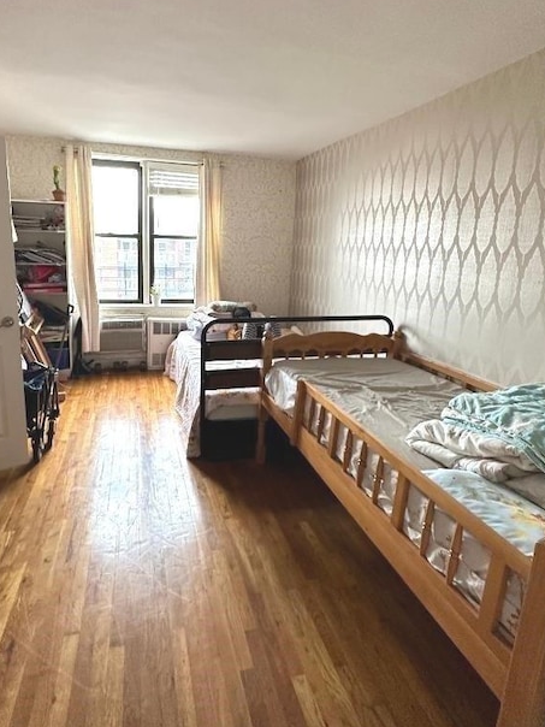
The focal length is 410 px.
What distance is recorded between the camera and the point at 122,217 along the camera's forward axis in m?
4.26

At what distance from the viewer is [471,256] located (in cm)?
236

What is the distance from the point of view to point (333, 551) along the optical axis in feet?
6.83

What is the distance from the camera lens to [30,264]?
3640 mm

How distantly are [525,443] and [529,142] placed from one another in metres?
1.50

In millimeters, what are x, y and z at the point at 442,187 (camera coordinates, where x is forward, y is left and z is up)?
(2487, -1010, 1081)

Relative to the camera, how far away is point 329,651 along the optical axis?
1592mm

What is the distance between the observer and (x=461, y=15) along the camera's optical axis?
1.54m

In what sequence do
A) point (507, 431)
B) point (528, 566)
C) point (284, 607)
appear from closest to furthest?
1. point (528, 566)
2. point (507, 431)
3. point (284, 607)

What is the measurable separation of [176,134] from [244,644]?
362 centimetres

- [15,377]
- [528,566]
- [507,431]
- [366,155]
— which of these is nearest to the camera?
[528,566]

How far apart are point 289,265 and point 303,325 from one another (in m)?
0.89

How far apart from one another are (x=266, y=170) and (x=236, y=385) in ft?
9.36

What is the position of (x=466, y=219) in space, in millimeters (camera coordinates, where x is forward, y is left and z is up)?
(2356, -1076, 828)

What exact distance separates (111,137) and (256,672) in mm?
4058

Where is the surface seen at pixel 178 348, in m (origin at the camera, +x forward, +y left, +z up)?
(3.77, 0.89, 0.16)

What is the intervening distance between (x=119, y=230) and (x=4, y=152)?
2288 mm

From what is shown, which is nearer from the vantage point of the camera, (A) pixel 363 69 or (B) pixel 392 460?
(B) pixel 392 460

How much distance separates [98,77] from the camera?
7.01ft

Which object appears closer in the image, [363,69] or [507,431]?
[507,431]

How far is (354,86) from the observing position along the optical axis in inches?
89.1

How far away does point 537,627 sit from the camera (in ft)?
3.16

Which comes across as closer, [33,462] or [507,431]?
[507,431]
